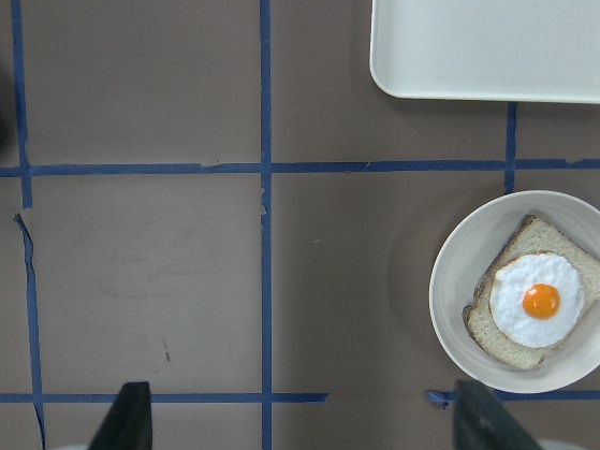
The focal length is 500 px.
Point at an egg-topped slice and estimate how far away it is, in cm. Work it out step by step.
Position in the image: (537, 294)
Edges: (536, 255), (536, 347)
Apparent size = 347 − 255 = 92 px
Physical size ≈ 9.1 cm
Distance = focal length × physical size ÷ apparent size = 500 × 9.1 ÷ 92 = 49.5 cm
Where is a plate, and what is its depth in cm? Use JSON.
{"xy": [479, 237], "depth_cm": 49.1}
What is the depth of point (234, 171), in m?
0.494
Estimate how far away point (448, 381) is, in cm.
51.4
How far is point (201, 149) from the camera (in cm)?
49.2
